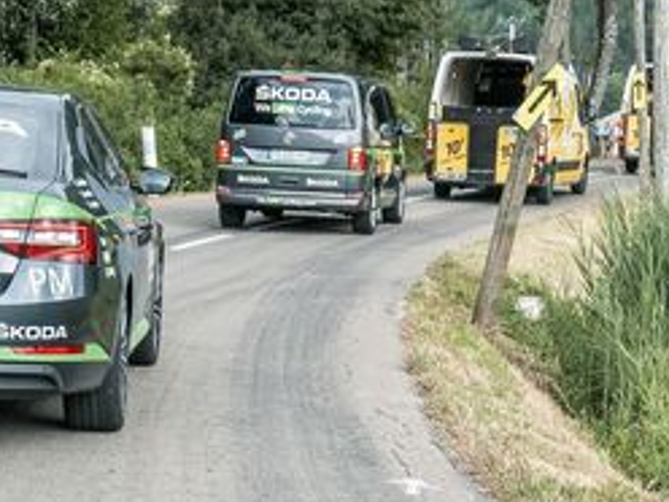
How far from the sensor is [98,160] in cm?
942

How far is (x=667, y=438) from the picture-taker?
9.92 meters

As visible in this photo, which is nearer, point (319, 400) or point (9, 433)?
point (9, 433)

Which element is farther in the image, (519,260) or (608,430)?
(519,260)

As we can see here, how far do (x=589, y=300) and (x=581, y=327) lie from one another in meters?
0.21

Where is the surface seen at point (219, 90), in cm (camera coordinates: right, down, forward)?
(-291, -410, 4623)

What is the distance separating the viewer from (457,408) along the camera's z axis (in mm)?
9986

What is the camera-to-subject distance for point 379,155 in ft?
79.4

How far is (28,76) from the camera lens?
3002cm

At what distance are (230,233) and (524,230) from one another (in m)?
4.00

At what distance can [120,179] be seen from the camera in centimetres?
996

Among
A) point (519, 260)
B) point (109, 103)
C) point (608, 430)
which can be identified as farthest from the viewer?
point (109, 103)

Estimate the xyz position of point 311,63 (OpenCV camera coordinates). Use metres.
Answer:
(-0.61, -5.17, 49.70)

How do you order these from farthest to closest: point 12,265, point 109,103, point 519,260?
point 109,103 > point 519,260 > point 12,265

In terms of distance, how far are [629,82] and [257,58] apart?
19482 millimetres

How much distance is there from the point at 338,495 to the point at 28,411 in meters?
2.29

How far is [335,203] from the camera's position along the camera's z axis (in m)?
23.1

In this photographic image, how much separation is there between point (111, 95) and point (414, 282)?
14.3 metres

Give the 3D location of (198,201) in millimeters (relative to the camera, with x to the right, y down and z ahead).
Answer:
(-2287, -831, 30360)

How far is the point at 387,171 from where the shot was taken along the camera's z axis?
2494cm

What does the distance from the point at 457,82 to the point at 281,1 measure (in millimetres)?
18389

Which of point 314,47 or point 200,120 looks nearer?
point 200,120

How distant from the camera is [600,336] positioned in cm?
1245
